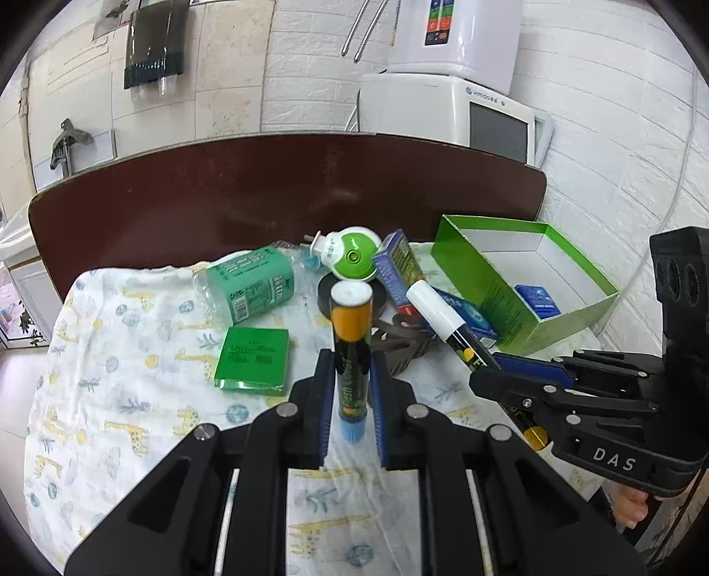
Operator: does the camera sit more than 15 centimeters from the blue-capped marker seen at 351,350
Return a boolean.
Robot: false
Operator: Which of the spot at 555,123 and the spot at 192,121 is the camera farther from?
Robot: the spot at 192,121
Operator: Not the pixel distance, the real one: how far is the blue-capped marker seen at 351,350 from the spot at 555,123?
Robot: 55.6 centimeters
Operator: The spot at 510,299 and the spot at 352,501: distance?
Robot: 23.1 centimeters
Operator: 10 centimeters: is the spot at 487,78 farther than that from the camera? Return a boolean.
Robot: true
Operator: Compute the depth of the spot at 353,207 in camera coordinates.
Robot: 31.1 centimeters
